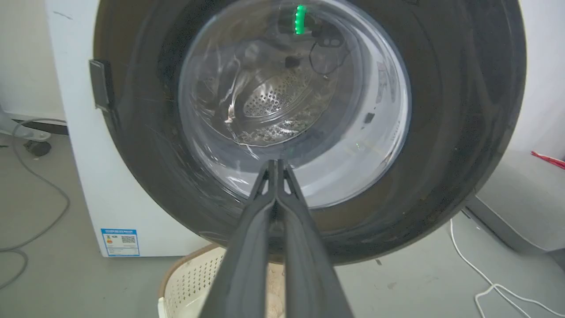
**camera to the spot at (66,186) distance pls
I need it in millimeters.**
~638 mm.

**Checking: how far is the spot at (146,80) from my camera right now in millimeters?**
~271 mm.

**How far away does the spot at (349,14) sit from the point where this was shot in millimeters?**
~295 mm.

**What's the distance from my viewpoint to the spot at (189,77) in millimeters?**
~312 mm.

